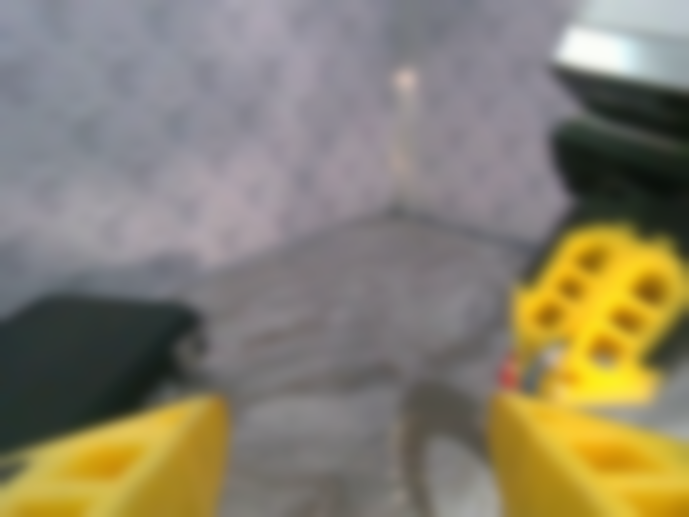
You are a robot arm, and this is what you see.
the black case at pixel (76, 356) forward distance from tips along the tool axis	23.3 cm
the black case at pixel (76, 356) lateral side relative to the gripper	left
